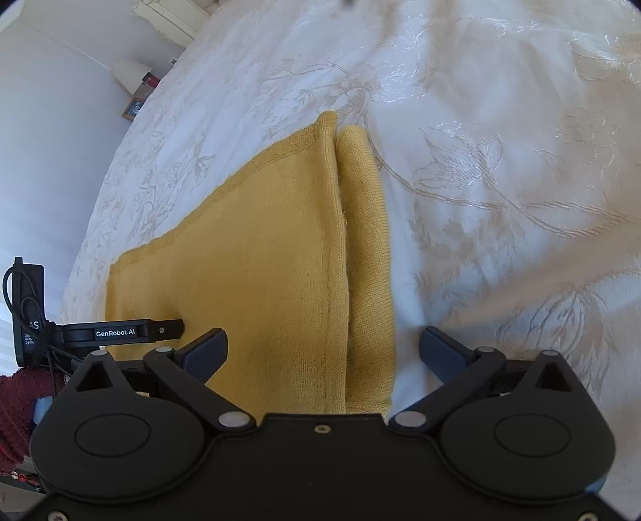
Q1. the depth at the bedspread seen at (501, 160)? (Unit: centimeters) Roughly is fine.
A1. Around 11 cm

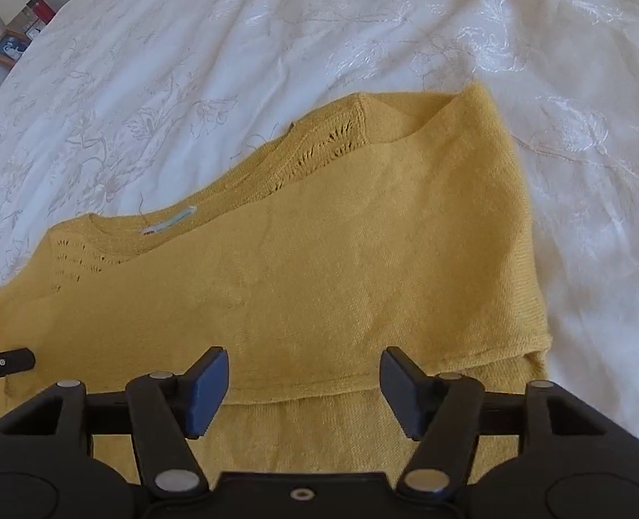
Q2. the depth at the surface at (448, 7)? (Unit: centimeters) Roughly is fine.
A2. Around 28 cm

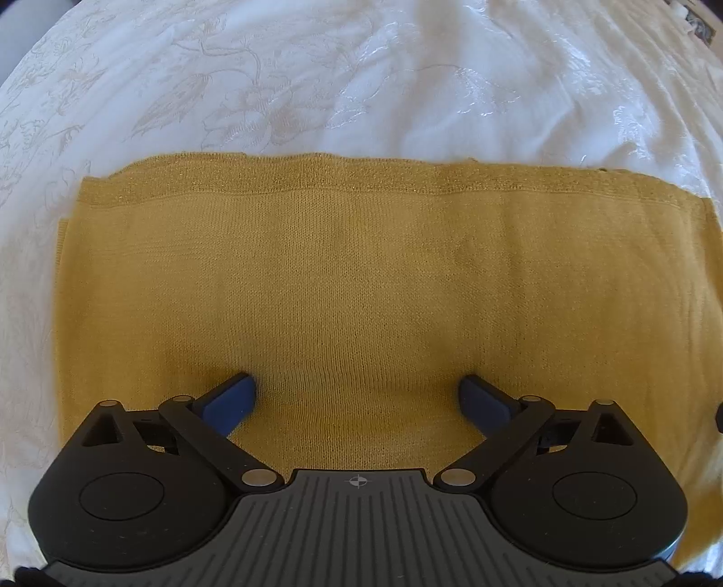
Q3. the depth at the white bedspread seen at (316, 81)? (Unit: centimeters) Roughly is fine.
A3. Around 17 cm

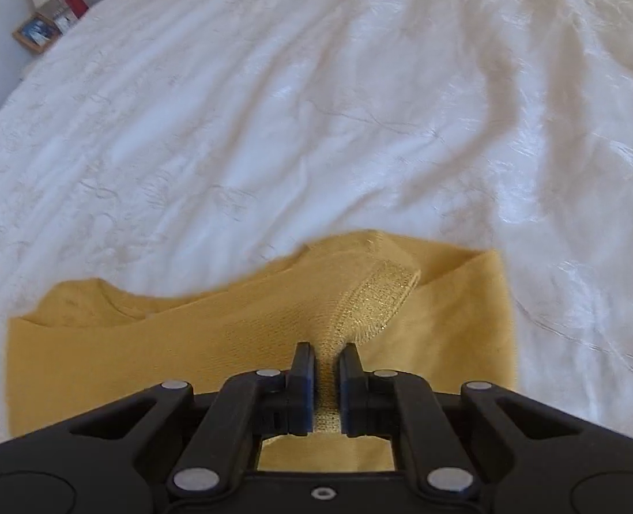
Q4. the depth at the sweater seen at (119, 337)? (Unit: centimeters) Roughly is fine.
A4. Around 27 cm

